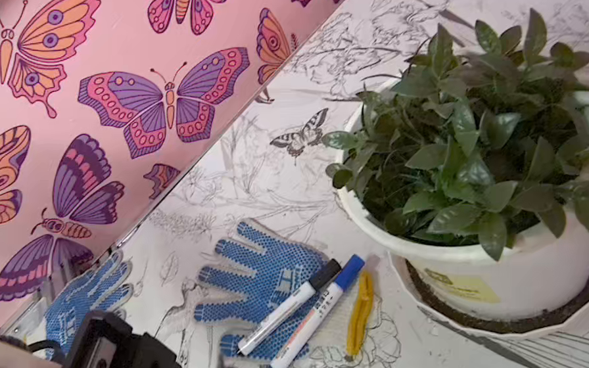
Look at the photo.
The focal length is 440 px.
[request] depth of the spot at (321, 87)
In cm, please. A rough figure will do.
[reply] 66 cm.
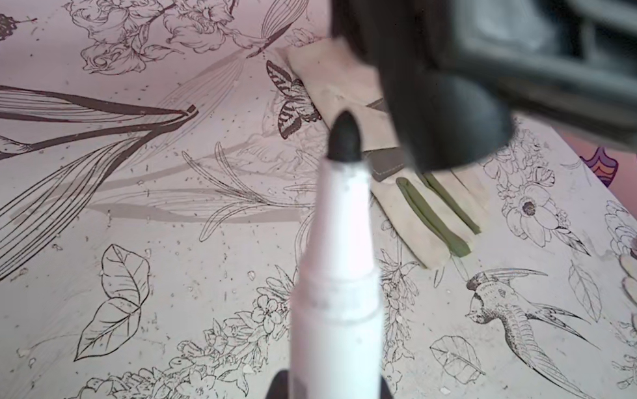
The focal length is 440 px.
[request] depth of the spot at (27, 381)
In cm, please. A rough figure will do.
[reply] 24 cm.
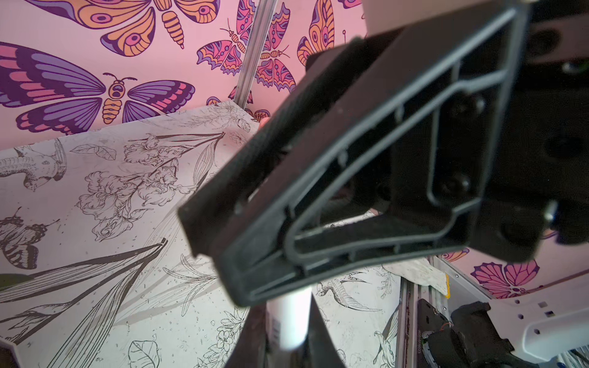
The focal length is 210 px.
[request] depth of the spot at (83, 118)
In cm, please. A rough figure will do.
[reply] 40 cm.
